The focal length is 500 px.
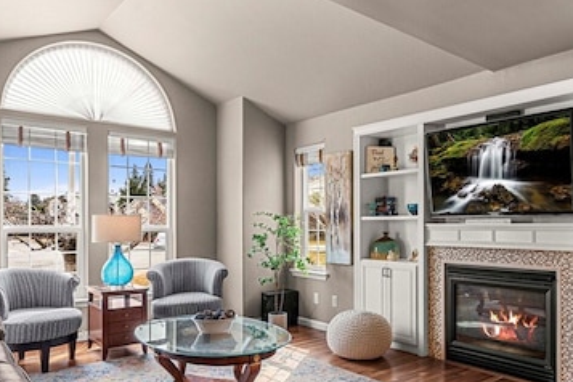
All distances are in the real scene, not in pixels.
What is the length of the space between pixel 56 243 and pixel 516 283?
4598 millimetres

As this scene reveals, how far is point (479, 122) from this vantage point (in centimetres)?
421

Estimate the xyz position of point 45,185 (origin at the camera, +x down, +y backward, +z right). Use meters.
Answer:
(-0.04, -5.58, -2.49)

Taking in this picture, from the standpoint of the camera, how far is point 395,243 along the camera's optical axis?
197 inches

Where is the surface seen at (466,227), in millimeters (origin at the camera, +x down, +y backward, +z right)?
(310, -4129, 1540)

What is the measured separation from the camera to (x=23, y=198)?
5465 mm

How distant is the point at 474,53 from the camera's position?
3637mm

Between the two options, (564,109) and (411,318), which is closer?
(564,109)

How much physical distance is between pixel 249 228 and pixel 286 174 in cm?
88

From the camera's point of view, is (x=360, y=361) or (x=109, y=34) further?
(x=109, y=34)

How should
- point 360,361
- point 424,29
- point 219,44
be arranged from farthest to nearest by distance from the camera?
point 219,44 → point 360,361 → point 424,29

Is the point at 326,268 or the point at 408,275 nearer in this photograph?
the point at 408,275

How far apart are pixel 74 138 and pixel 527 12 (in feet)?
15.2

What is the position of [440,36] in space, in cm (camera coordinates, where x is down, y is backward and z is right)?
(-103, -332, 104)

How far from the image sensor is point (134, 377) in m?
4.02

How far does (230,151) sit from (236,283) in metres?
1.60

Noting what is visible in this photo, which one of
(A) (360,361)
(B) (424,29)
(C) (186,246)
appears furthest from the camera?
(C) (186,246)

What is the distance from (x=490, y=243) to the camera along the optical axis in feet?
12.9

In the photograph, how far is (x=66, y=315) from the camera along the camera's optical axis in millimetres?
4359

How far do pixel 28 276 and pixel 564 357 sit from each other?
14.9 feet

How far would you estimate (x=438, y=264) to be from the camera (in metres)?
4.37

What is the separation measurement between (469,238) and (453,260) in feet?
0.89

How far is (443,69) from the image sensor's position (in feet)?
14.1
